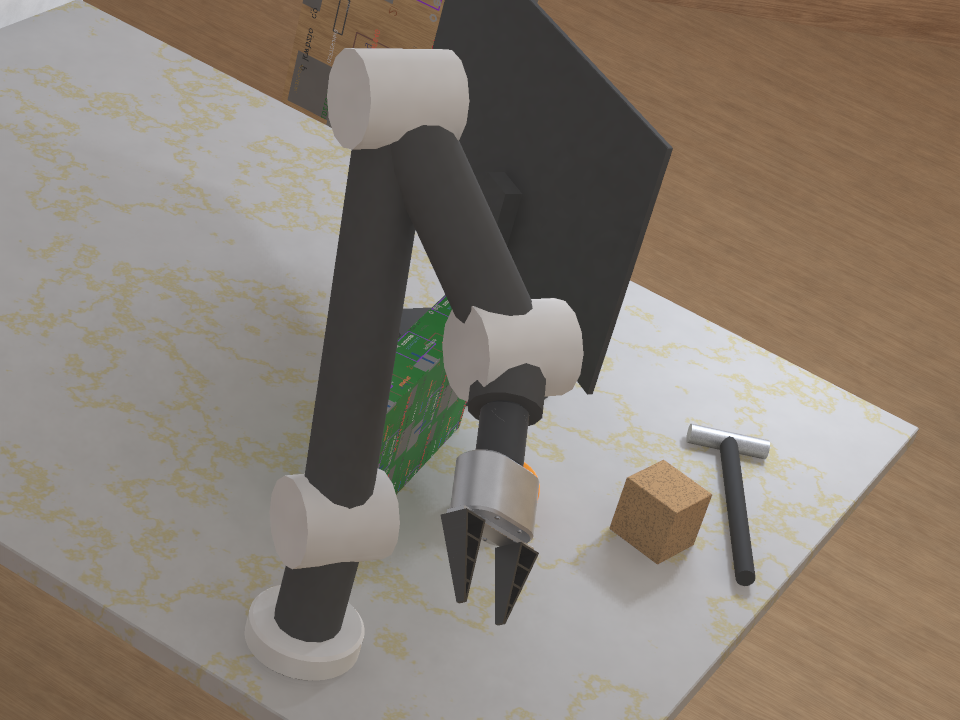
The hammer @ (734, 488) appears at a camera distance of 2.93 meters.
Along the camera's viewing axis, the surface at (528, 269) is 2.91 meters out.
The box @ (660, 511) lies at roughly 2.76 meters from the camera.
The estimated distance from the monitor @ (554, 162) to the box @ (660, 511) is 0.46 meters.
The z-distance from the camera to the monitor @ (554, 162) is 2.84 meters.
The distance from the camera to the surface at (387, 248) is 2.25 meters.
